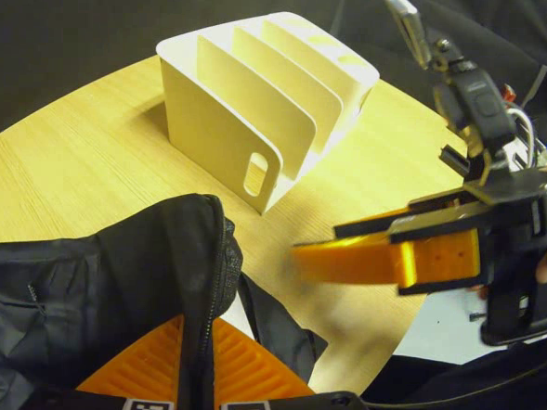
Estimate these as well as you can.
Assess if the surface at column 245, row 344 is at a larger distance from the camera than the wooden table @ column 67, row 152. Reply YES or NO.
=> NO.
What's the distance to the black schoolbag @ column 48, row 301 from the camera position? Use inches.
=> About 8.9in.
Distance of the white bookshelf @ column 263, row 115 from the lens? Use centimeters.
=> About 40.0cm.
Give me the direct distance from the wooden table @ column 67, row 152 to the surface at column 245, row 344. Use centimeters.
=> About 46.9cm.
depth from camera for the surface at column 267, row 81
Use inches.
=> About 14.2in.
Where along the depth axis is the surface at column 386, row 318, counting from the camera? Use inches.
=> About 14.9in.
